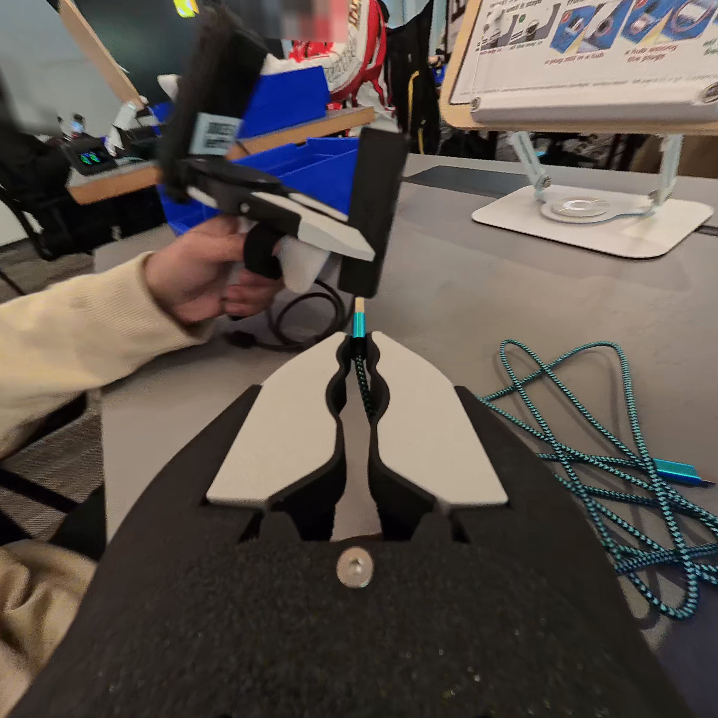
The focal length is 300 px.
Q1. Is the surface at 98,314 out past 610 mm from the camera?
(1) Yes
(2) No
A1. 2

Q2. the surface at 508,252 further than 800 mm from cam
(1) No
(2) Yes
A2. 1

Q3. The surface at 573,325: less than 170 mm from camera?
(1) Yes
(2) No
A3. 2

